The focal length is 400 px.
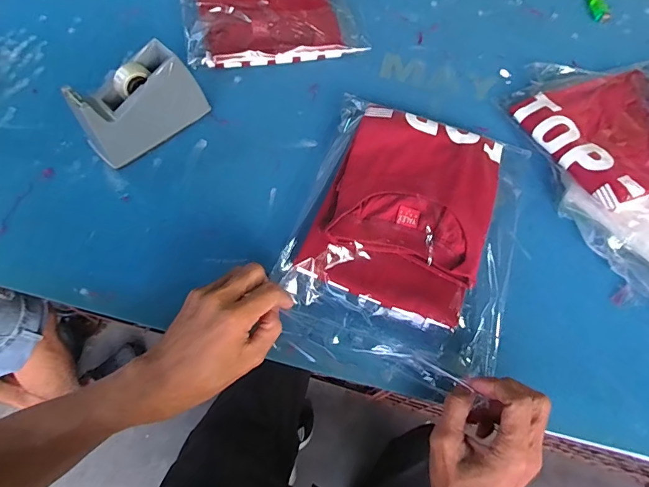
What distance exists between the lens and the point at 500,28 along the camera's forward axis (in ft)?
2.12

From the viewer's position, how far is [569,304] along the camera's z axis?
43.9 centimetres

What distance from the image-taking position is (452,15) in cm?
65.4

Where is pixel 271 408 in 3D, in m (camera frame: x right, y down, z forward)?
(-0.083, 0.262, 0.644)

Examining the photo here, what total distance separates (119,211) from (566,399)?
50.4 centimetres

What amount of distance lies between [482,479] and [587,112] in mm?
486

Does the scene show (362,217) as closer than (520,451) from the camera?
No

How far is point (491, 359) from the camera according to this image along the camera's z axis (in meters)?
0.39

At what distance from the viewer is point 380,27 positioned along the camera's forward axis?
613mm

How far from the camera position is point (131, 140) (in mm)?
463

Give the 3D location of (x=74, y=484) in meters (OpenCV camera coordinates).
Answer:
(-0.638, 0.614, 1.032)

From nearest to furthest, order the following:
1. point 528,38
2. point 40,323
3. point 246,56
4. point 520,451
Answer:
1. point 520,451
2. point 246,56
3. point 528,38
4. point 40,323

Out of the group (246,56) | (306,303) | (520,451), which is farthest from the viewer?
(246,56)

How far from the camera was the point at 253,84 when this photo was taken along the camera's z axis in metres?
0.55

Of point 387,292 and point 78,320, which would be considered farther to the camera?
point 78,320

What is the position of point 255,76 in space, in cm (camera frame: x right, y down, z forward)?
(-9.5, -23.1, 55.8)

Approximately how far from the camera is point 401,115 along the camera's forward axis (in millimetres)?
502

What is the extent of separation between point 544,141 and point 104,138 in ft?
1.74

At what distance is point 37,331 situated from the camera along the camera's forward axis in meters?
0.78

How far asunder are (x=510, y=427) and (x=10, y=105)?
658 mm

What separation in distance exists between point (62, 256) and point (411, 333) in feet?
1.22

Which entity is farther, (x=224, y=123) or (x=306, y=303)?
(x=224, y=123)

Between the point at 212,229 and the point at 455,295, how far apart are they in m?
0.27
